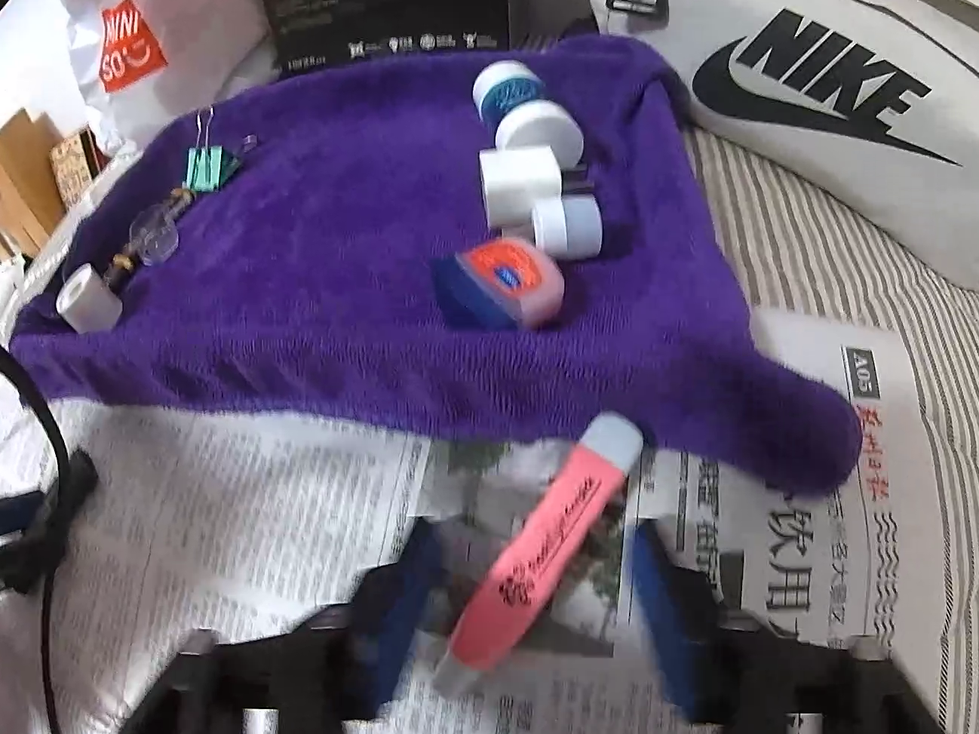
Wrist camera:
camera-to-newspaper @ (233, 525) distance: 5 inches
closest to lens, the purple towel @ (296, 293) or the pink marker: the pink marker
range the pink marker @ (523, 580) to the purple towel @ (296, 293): 5 inches
